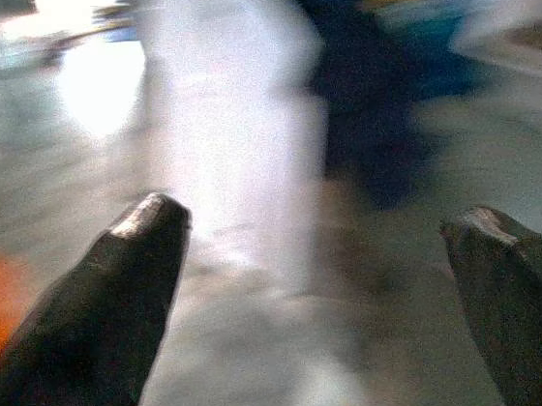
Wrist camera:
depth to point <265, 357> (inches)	36.6
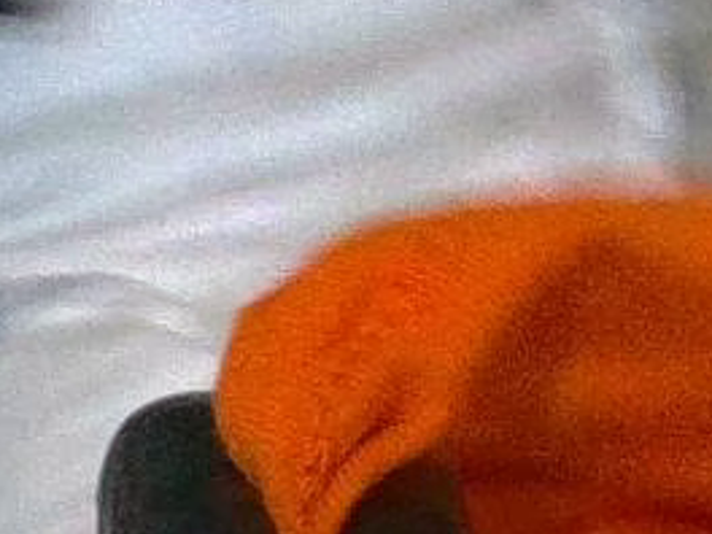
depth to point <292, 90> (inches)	28.4
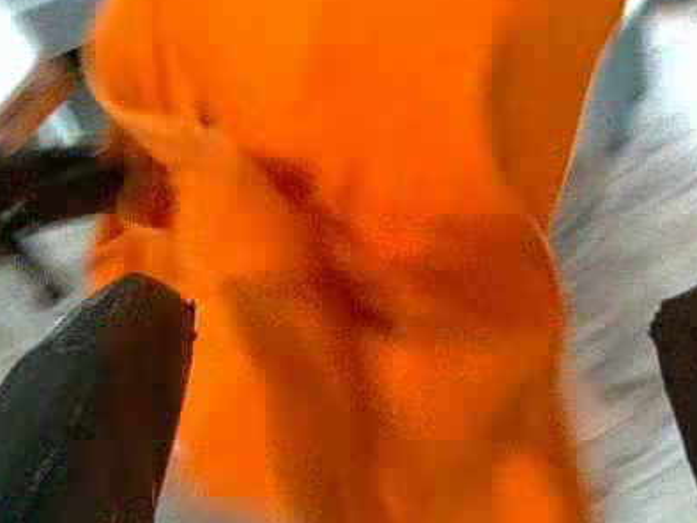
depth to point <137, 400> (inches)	3.1
